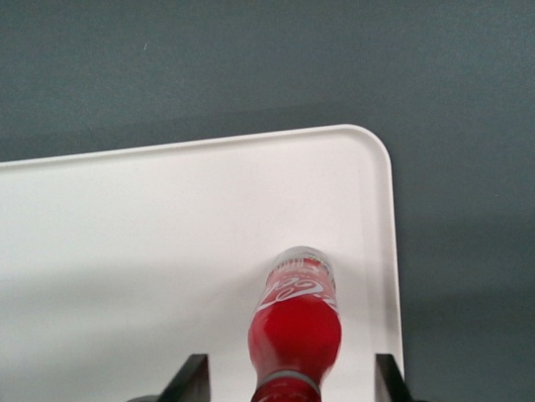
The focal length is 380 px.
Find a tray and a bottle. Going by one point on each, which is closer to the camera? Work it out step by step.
Tray: at (132, 256), depth ≈ 30.7 cm
Bottle: at (294, 339), depth ≈ 17.8 cm
Compare the depths: 17.8 < 30.7
Closer to the camera: bottle
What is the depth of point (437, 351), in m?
0.331
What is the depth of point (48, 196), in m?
0.296
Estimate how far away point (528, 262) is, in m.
0.316
